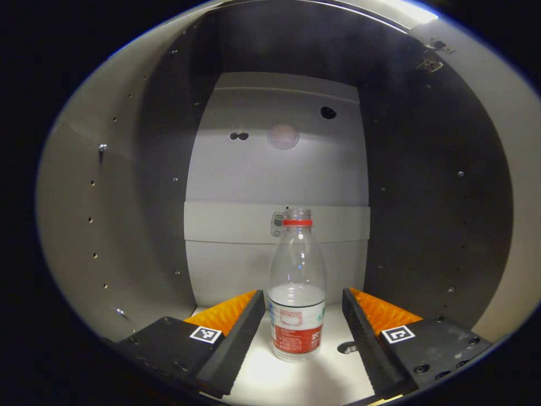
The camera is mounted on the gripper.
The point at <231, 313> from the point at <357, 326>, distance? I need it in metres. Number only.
0.086
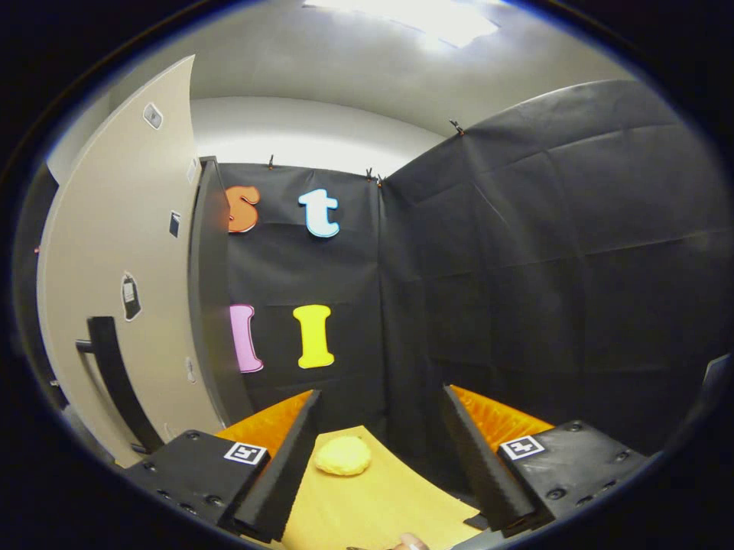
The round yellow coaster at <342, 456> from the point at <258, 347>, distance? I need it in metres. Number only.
0.572
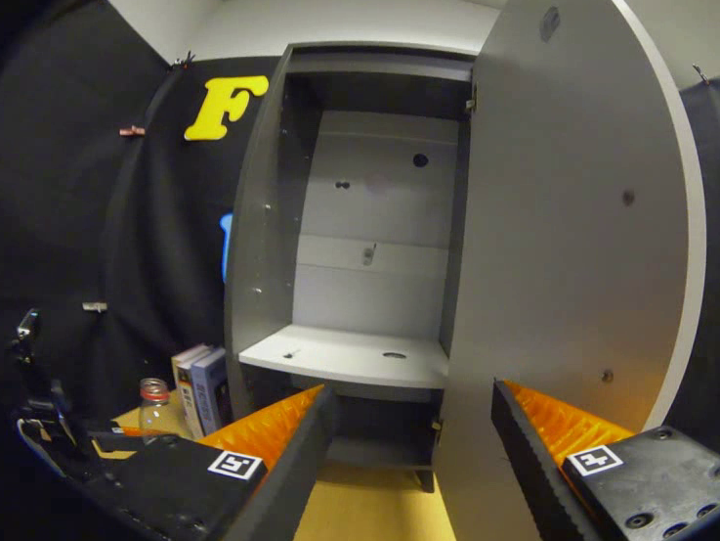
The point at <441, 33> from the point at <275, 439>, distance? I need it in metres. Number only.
1.563
